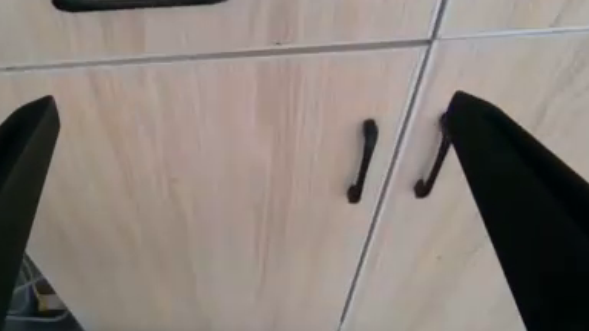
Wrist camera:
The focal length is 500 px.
distance from camera to the spot at (x=3, y=58)? Give it in centimeters.
The spot at (x=3, y=58) is at a depth of 37 cm.
distance from camera to the spot at (x=114, y=0)? Give it in centimeters.
The spot at (x=114, y=0) is at a depth of 33 cm.
distance from camera to the spot at (x=345, y=152)? Give it in centimeters.
The spot at (x=345, y=152) is at a depth of 53 cm.
distance from camera to the spot at (x=453, y=288)? Give it in centimeters.
The spot at (x=453, y=288) is at a depth of 86 cm.
distance from camera to the spot at (x=115, y=141)? Give it in centimeters.
The spot at (x=115, y=141) is at a depth of 47 cm.
distance from camera to the spot at (x=430, y=0)? Give it in centimeters.
The spot at (x=430, y=0) is at a depth of 40 cm.
From the camera, how far is the spot at (x=151, y=204)? Give it in centimeters.
The spot at (x=151, y=204) appears at a camera distance of 56 cm.
